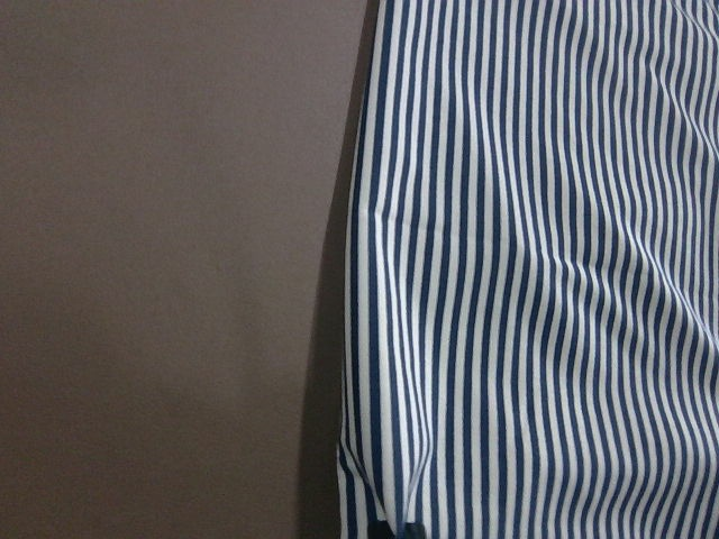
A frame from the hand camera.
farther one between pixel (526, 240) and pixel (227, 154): pixel (526, 240)
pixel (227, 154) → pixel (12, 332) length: 8 cm
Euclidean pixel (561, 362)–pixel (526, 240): 5 cm
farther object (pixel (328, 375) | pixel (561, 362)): pixel (561, 362)
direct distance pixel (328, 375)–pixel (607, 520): 14 cm
